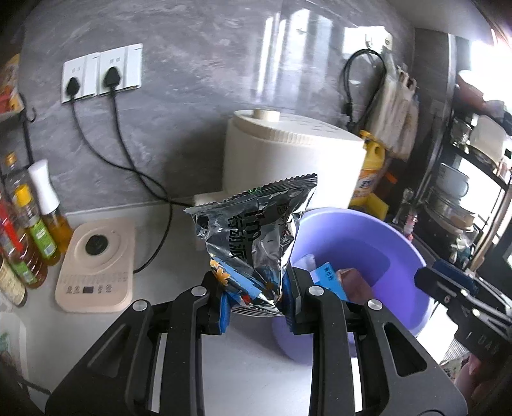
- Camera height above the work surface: 297 mm
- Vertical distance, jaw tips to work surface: 196 mm
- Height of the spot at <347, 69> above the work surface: 404 mm
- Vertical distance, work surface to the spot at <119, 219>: 29 mm
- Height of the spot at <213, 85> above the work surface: 297 mm
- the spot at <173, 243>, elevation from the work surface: 0 mm
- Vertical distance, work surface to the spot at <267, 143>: 239 mm
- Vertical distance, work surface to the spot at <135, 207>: 45 mm
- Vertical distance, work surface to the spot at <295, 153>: 234 mm
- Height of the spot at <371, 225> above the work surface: 156 mm
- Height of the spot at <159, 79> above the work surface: 313 mm
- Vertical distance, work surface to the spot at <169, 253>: 0 mm
